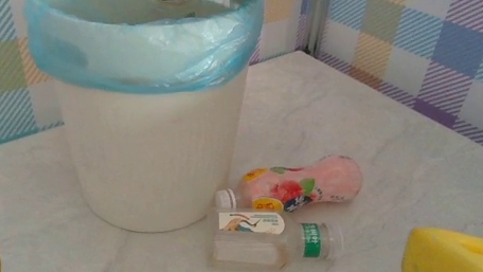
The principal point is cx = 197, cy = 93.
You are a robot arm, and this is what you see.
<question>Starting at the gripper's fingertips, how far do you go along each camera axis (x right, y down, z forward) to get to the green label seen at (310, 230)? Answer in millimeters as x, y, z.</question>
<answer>[134, 127, 399]</answer>
